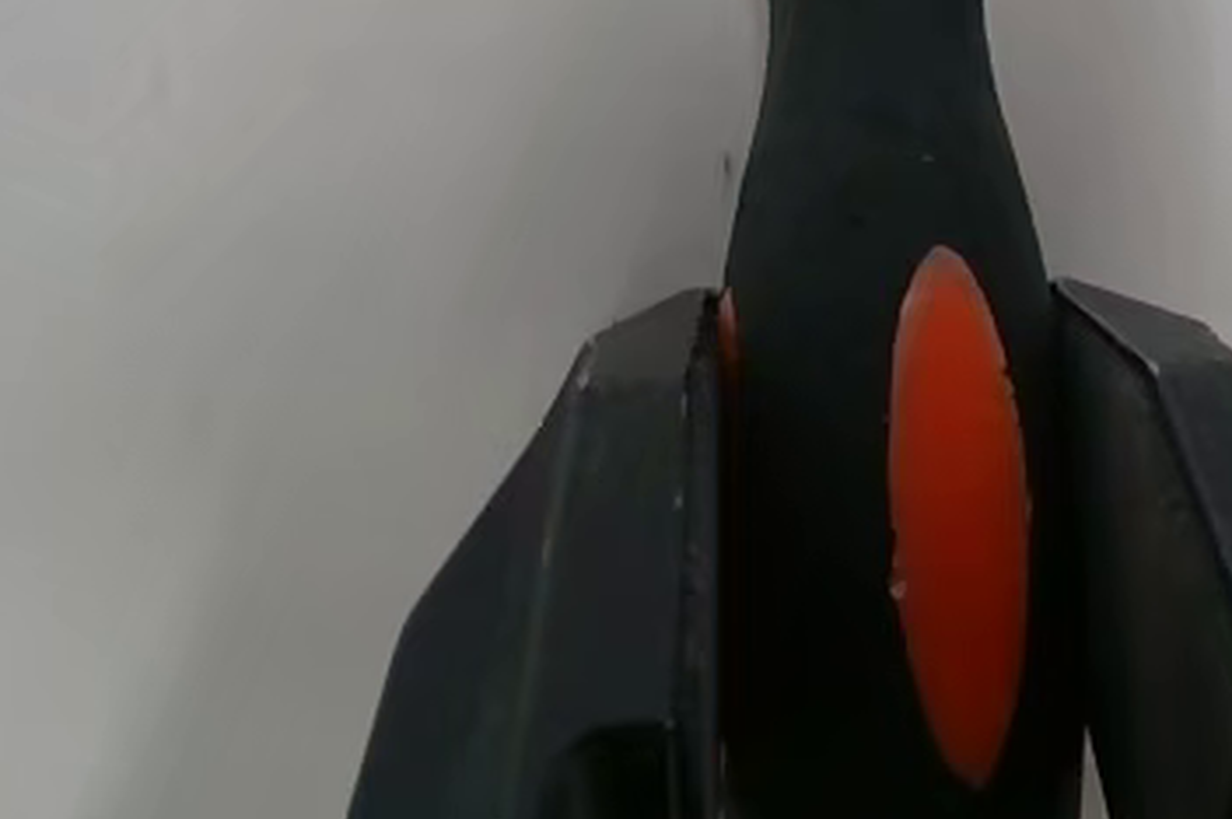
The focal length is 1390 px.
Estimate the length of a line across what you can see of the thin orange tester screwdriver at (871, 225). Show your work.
True span ≈ 1.9 cm
Opposite edges: (736, 225), (1030, 225)
Span in pixels = 1030 − 736 = 294 px
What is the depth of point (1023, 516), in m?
0.08
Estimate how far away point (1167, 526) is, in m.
0.07
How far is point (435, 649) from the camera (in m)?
0.06
